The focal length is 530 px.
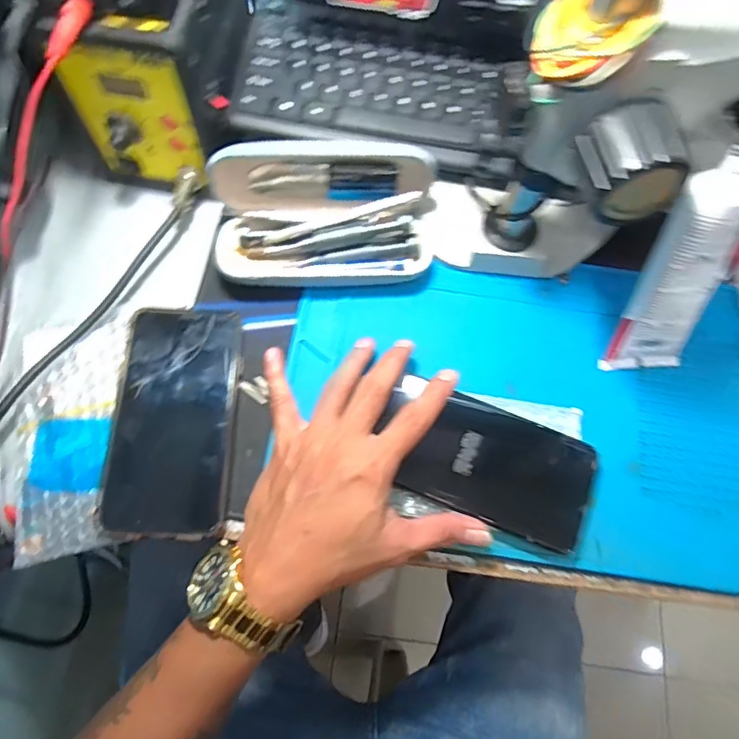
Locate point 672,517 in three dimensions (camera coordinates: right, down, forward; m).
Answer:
(0.204, 0.099, 0.355)

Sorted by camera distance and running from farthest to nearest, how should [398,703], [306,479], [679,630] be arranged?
1. [679,630]
2. [398,703]
3. [306,479]

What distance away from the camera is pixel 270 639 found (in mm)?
301

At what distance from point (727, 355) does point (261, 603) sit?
372 mm

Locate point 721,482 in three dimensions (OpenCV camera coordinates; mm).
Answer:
(243, 78, 364)

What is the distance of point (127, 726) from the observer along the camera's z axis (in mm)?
293

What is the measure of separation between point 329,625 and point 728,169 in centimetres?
91.7

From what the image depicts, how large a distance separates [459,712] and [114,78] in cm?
55.2

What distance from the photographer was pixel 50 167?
1.439 feet

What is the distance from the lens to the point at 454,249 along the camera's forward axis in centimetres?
41.0

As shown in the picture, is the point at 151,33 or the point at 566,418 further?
the point at 566,418

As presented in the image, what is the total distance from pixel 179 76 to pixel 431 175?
178mm

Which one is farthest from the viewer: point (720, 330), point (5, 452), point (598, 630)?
point (598, 630)

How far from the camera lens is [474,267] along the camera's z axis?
0.411 m

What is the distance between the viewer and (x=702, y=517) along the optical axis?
1.160ft

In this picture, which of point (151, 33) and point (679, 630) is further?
point (679, 630)

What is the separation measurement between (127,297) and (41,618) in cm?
33.2

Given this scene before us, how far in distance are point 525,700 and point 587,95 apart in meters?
0.461

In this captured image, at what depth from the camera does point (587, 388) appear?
0.391 metres

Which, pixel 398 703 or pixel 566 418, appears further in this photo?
pixel 398 703

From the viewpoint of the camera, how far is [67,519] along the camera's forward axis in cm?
33.5

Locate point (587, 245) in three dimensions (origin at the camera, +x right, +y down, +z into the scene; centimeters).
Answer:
(17.3, -9.9, 42.0)

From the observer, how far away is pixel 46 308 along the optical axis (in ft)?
1.298
